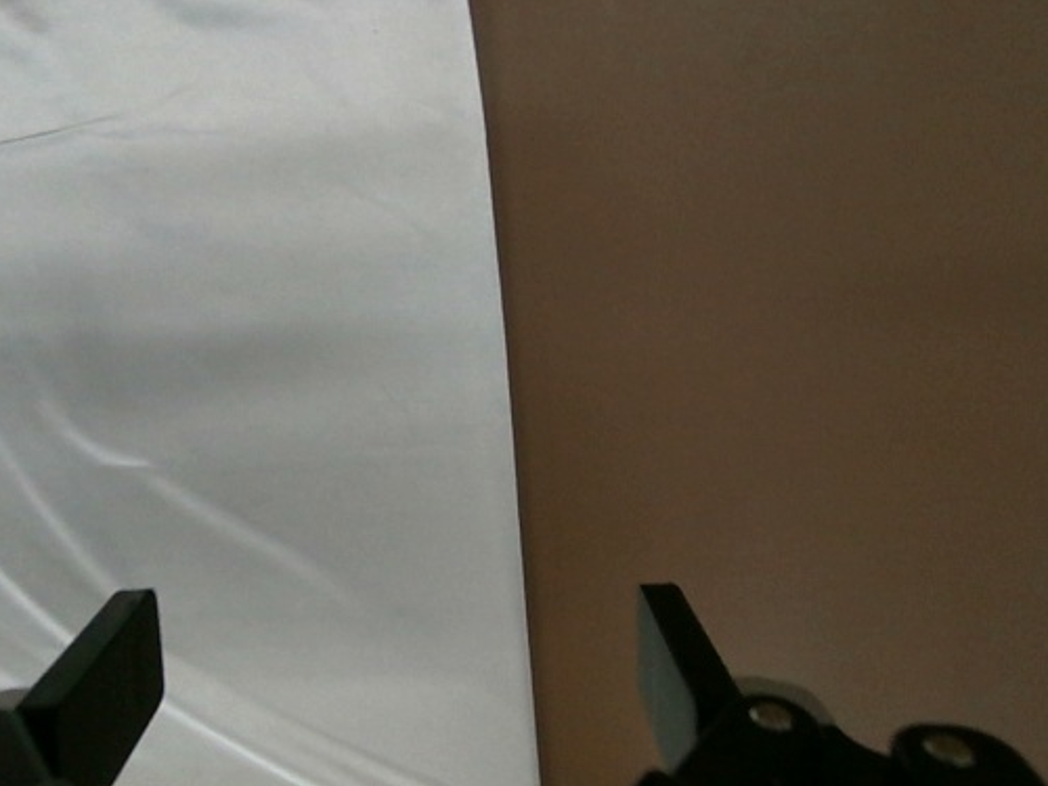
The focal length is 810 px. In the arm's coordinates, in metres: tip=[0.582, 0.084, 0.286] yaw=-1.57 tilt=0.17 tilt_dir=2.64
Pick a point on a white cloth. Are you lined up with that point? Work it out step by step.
White cloth: pixel (137, 214)
Going straight down, the gripper lands at: (474, 274)
Gap right in the picture ≈ -0.184 m
Gap up in the picture ≈ 0.032 m
Picture right, in the arm's axes = (cos(yaw), sin(yaw)) = (cos(-1.57), sin(-1.57)) = (0.001, -1.000)
Picture up, in the arm's axes = (-sin(yaw), cos(yaw)) = (1.000, 0.001)
Move = gap right × picture right + gap up × picture up = -0.184 × (0.001, -1.000) + 0.032 × (1.000, 0.001) = (0.032, 0.184) m
Goal = tip + move = (0.582, 0.084) + (0.032, 0.184) = (0.614, 0.268) m
Length of the move = √(0.032² + 0.184²) = 0.187 m
Lined up (within 0.02 m)? 0.187 ≥ 0.02, so no
